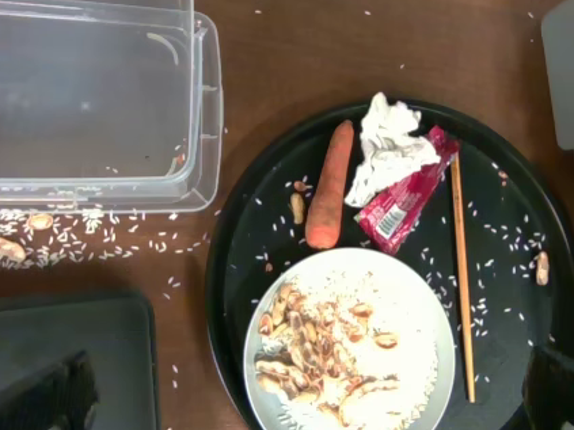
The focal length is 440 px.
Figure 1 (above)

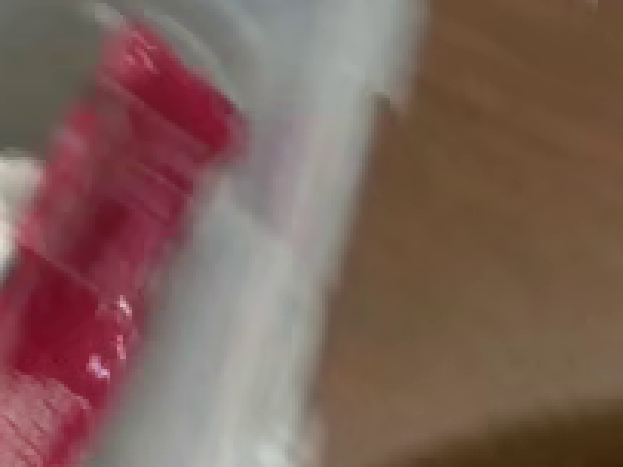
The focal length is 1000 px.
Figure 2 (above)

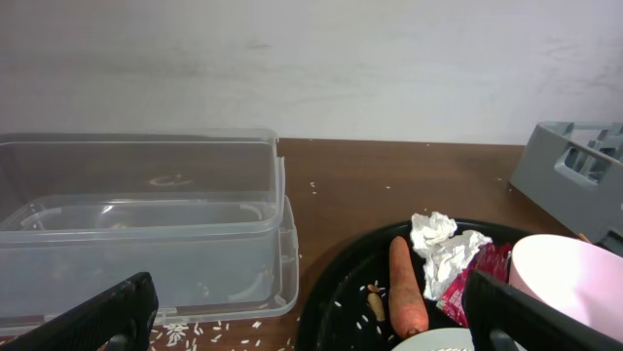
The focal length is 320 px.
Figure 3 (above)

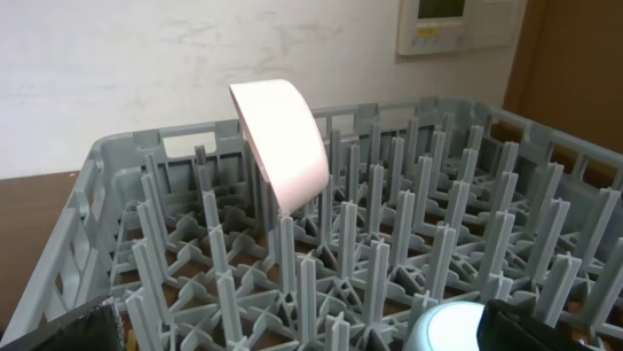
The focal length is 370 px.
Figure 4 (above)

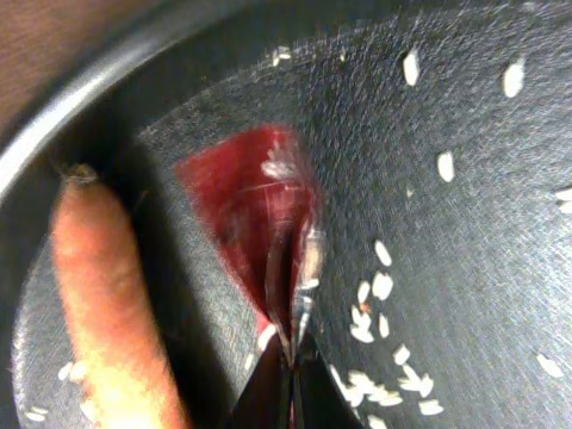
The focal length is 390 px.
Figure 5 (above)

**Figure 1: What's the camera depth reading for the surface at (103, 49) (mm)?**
406 millimeters.

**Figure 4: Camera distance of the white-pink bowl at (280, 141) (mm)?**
268 millimeters.

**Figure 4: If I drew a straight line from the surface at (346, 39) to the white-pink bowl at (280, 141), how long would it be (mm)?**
395 millimeters.

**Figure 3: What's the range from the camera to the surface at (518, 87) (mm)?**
608 millimeters.

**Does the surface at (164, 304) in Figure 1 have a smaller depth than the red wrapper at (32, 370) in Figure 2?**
No.

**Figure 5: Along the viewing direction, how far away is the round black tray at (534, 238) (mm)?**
92 millimeters.

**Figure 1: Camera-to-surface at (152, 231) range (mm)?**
388 millimeters.

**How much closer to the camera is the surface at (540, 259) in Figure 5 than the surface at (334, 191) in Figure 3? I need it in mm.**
376 millimeters.

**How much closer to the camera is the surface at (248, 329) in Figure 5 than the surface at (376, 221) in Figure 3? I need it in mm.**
294 millimeters.

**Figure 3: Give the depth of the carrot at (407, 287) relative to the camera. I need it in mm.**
281 millimeters.

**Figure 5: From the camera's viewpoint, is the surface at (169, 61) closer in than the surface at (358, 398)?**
Yes.

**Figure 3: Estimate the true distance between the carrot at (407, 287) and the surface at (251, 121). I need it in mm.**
441 millimeters.

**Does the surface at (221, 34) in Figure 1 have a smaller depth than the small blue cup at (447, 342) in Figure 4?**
No.

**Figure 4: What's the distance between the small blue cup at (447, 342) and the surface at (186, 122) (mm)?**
518 millimeters.

